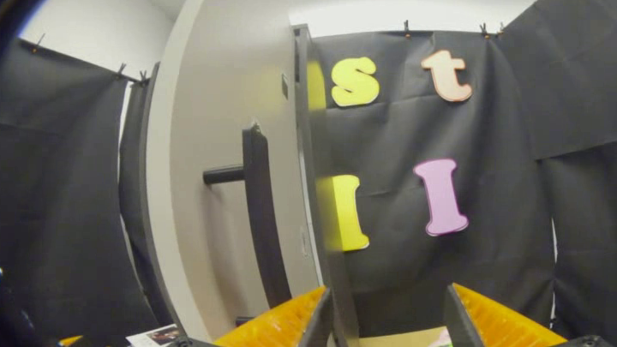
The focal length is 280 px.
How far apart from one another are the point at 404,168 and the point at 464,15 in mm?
973

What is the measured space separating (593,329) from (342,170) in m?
1.217

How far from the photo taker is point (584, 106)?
0.479m

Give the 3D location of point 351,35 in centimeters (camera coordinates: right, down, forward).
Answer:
(15.8, -73.7, 113.6)

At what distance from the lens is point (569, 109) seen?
1.806 feet

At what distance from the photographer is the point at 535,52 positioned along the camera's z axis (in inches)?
25.87

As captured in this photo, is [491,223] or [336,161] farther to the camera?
[336,161]

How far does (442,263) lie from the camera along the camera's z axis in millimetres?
860

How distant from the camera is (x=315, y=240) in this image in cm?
45.7

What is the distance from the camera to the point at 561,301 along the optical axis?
609mm

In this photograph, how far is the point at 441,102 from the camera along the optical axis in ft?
3.088

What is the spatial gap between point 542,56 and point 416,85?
529 millimetres

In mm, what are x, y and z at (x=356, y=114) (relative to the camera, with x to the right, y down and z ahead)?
(183, -270, 1068)

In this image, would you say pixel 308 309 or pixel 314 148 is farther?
pixel 314 148

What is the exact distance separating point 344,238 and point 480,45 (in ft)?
3.645

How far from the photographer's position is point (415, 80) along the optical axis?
100.1 cm

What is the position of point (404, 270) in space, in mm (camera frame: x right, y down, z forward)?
(338, 408, 905)

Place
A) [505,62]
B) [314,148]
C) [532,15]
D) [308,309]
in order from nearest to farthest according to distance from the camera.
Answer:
[308,309], [314,148], [532,15], [505,62]

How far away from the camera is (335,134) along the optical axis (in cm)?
108.5

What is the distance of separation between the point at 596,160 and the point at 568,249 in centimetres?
39.7

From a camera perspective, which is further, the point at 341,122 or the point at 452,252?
the point at 341,122

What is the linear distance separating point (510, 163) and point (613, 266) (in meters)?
0.587

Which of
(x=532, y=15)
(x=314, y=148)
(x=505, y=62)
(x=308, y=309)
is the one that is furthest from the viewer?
(x=505, y=62)
